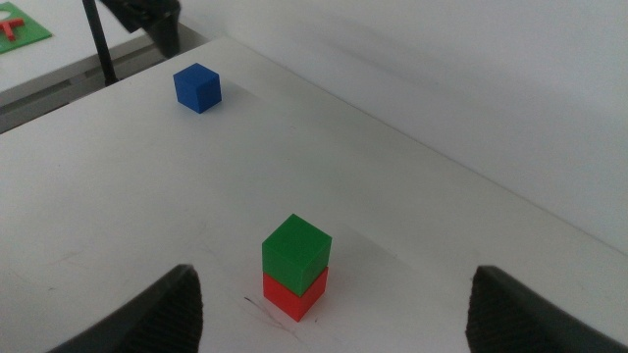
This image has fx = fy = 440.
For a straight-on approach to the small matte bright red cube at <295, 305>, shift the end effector 2.4cm to the left and 21.1cm down.
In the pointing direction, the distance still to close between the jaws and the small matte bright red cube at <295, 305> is 28.7cm.
